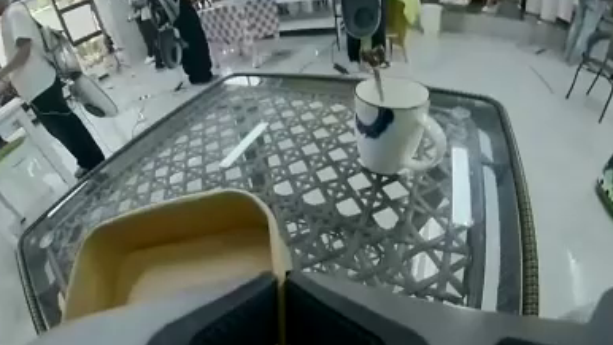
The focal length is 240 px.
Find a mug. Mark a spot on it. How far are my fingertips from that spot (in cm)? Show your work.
Where the fingertips would meet: pixel (296, 267), depth ≈ 11.0 cm
Mug: pixel (393, 121), depth ≈ 21.1 cm
Forward = object depth − fingertip depth = 21.1 − 11.0 = 10.1 cm
Right of the fingertips ≈ 9.8 cm
Down from the fingertips ≈ -8.7 cm
Distance = √(forward² + right² + down²) = √(10.1² + 9.8² + (-8.7)²) = 16.5 cm
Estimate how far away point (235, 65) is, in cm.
304.8
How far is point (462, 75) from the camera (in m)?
1.841
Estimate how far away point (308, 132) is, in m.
0.379
